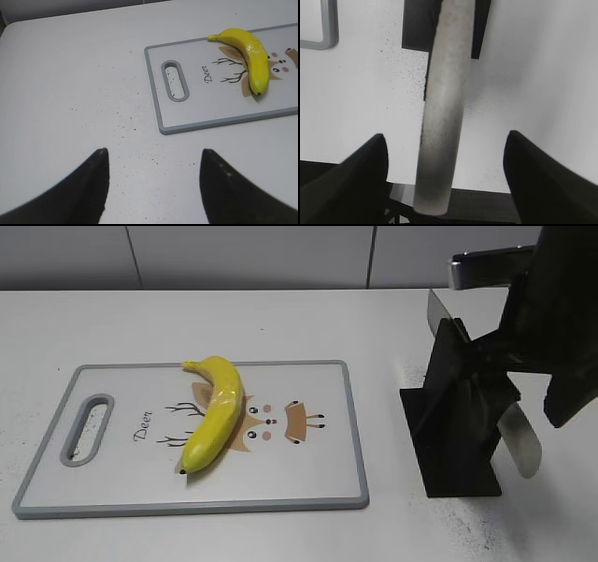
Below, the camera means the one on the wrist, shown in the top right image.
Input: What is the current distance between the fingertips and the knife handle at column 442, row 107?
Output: roughly 3.2 cm
